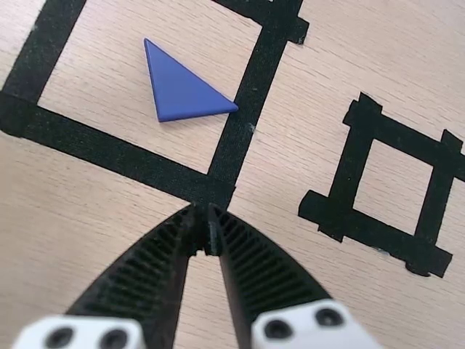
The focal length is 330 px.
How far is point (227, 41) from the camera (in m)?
0.21
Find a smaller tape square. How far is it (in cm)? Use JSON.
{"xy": [385, 182], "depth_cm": 22.2}
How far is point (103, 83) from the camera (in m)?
0.19
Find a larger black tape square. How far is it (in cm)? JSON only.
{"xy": [110, 149], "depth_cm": 18.5}
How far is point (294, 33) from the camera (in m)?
0.22
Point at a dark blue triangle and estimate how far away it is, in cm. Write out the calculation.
Location: (182, 87)
Edge pixels: (158, 118), (192, 72)
Size in the image = sqrt((192 - 158)**2 + (118 - 72)**2) = 57 px
True size ~ 3.4 cm
Depth = focal length * true size / size in the image = 330 * 3.4 / 57 = 19.7 cm
